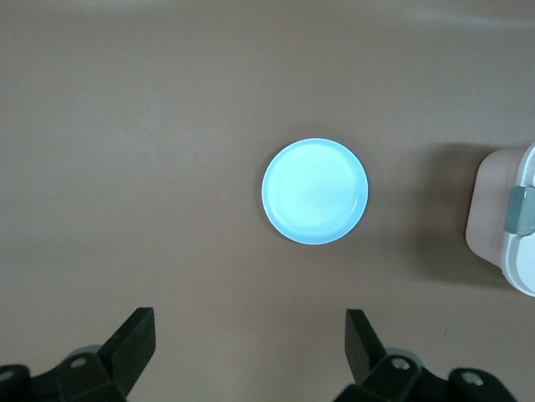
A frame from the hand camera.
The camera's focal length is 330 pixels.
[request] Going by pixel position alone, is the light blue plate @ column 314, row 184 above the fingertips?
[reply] Yes.
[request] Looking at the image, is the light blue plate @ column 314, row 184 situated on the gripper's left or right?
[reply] Right, judging by the image.
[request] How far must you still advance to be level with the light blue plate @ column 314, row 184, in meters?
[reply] Something like 0.422 m.
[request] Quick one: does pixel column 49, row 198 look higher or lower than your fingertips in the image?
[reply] Pixel column 49, row 198 is higher in the image.
